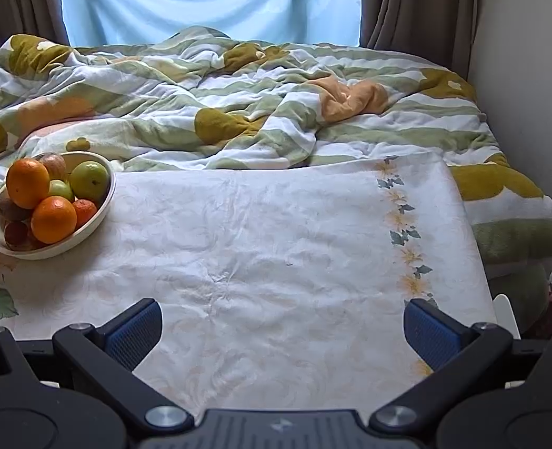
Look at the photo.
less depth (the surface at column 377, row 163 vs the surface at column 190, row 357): the surface at column 190, row 357
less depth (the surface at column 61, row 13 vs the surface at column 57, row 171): the surface at column 57, row 171
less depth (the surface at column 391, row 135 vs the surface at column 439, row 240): the surface at column 439, row 240
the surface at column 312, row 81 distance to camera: 1002 millimeters
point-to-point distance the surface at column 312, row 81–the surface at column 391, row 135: 265 millimeters
